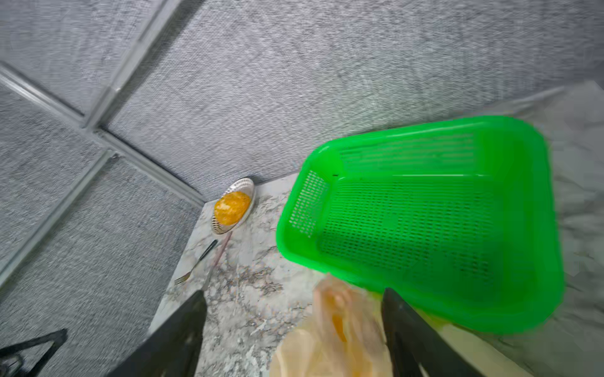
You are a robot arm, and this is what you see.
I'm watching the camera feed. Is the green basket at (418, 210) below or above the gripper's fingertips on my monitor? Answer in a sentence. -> In the shot, the green basket at (418, 210) is above the gripper's fingertips.
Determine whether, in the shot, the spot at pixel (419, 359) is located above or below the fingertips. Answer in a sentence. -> In the shot, the spot at pixel (419, 359) is below the fingertips.
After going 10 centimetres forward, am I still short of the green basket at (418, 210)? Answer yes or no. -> Yes.
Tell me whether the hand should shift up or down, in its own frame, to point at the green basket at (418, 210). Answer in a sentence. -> Shift down.
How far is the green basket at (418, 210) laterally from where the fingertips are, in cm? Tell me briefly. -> Roughly 22.5 centimetres to the right.
